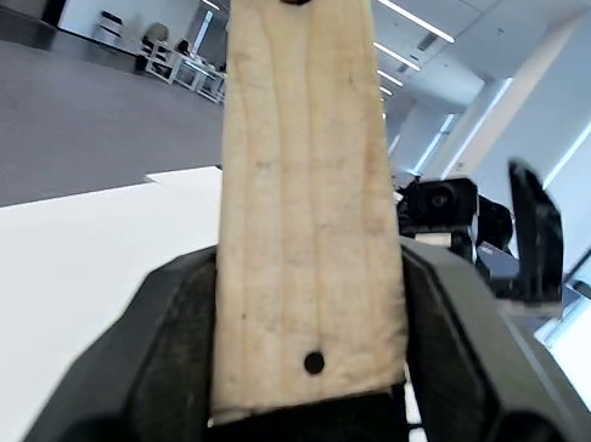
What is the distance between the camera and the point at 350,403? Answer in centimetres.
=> Around 7.2 cm.
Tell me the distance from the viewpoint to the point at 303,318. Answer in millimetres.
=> Its depth is about 76 mm.
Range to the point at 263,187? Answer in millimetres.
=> Approximately 85 mm.
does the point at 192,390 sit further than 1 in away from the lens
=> Yes
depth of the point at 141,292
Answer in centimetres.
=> It's about 6.7 cm away.
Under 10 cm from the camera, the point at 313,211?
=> Yes
